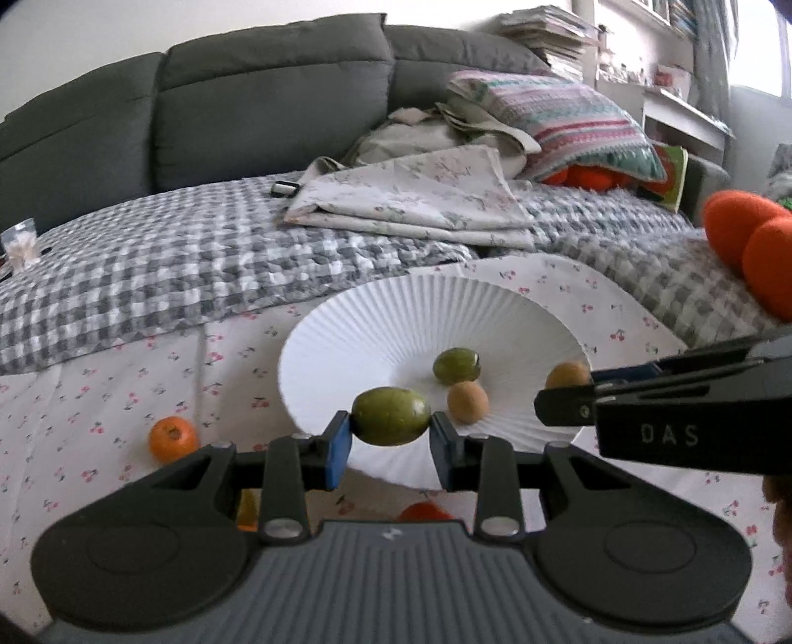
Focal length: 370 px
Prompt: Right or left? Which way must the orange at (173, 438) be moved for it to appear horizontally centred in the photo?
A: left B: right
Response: B

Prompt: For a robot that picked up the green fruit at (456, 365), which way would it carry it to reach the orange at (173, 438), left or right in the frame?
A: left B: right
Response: A

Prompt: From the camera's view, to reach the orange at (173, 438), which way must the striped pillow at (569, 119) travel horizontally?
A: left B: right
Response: A

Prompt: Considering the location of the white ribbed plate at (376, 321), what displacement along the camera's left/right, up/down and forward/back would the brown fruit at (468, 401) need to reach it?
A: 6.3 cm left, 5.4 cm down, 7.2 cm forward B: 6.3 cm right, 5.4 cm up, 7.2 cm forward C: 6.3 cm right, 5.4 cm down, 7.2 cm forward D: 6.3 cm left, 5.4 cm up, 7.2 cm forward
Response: D

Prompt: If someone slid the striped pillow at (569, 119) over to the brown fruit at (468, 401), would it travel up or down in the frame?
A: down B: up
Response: A

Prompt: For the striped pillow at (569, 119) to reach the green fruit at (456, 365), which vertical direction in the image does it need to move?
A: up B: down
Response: B

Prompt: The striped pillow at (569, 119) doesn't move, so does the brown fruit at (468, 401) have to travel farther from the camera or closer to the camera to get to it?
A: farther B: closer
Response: A

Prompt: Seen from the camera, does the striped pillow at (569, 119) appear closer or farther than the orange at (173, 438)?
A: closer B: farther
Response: B

